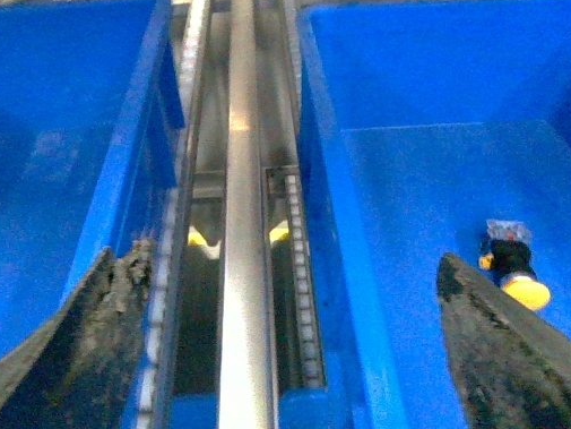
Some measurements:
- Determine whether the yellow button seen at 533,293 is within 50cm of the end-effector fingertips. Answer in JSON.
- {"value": true}
